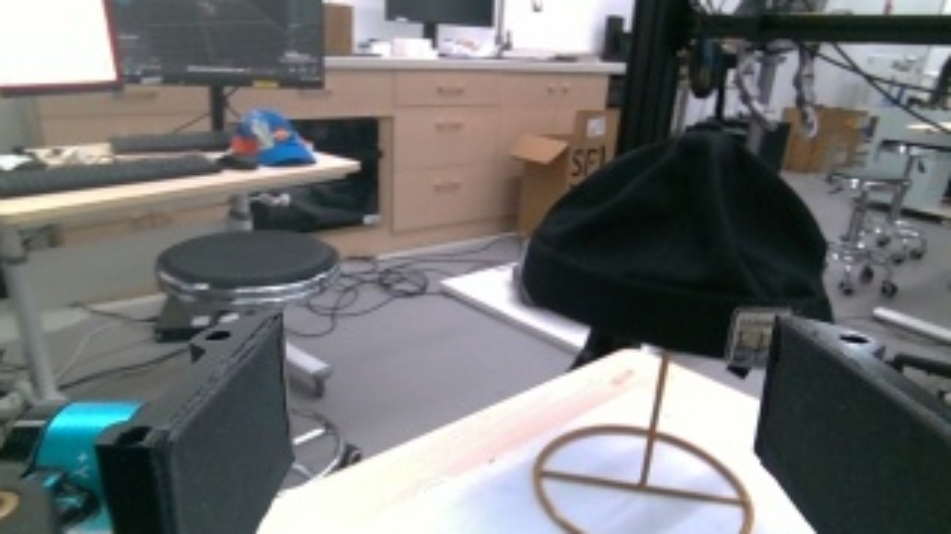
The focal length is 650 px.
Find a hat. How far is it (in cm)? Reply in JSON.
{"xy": [681, 246], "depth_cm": 35.4}
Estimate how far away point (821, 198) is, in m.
4.020
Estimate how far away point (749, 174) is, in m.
0.387
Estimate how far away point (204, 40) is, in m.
1.626
